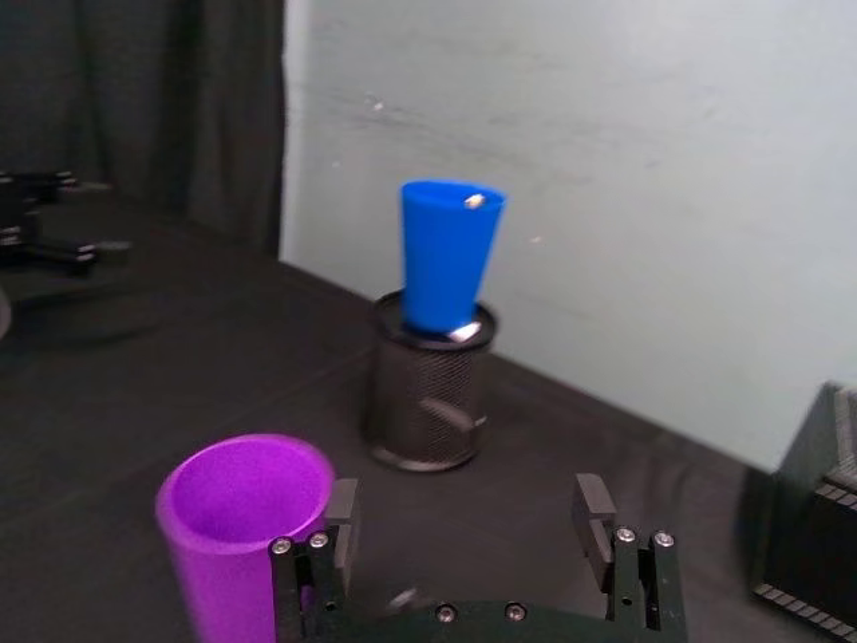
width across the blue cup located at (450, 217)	4.9 centimeters
